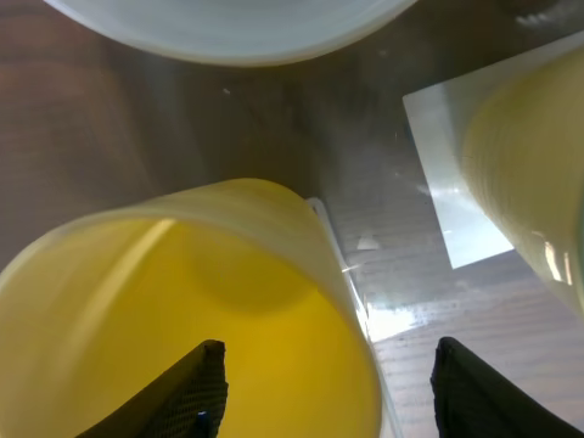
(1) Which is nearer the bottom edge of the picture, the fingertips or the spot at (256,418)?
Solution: The spot at (256,418).
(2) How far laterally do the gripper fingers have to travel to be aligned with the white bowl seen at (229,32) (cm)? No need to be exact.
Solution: 3 cm to the left.
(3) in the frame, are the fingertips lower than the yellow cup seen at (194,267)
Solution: Yes.
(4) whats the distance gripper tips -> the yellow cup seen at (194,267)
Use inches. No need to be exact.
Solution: Around 3 in.
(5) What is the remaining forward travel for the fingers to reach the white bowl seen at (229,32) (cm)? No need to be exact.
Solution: Around 8 cm.
